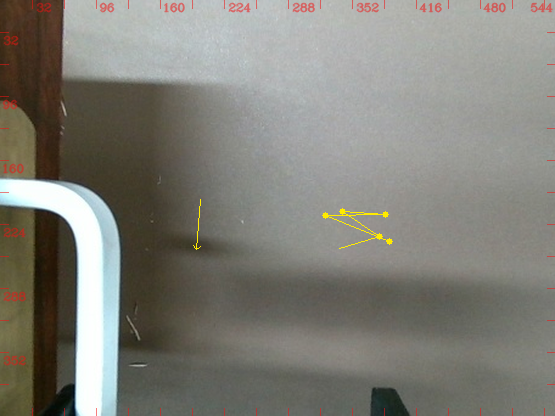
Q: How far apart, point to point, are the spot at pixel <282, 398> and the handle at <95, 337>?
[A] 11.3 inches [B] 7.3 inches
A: B
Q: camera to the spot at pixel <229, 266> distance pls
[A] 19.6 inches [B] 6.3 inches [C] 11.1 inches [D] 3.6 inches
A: C
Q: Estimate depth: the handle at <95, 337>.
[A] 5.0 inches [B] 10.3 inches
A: A
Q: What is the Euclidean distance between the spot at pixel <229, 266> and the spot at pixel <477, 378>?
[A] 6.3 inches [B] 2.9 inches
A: A
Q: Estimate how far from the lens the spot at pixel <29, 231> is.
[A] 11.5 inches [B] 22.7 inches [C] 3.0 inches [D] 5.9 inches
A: D
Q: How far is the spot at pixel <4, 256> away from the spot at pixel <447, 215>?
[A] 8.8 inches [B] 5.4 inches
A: A
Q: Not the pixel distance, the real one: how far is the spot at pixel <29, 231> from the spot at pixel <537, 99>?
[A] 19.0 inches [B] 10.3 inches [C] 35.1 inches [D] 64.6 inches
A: B
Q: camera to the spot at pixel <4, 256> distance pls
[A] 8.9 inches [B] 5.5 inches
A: B
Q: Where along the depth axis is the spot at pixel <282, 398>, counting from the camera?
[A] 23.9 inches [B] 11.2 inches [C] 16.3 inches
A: B
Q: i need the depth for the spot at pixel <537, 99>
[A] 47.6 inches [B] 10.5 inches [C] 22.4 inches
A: B
